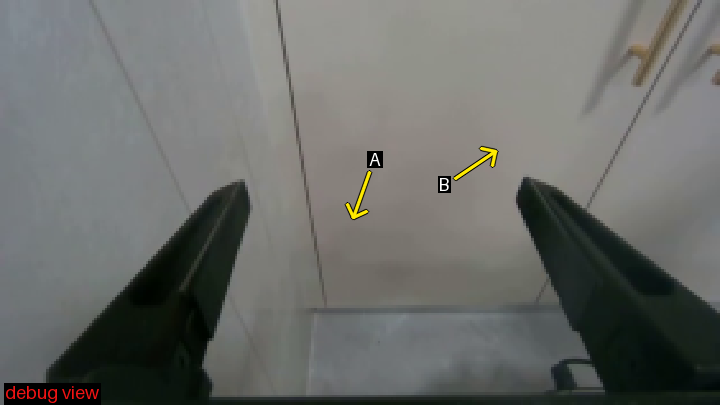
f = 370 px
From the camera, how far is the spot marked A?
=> About 20.1 in
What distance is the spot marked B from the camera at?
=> About 17.2 in
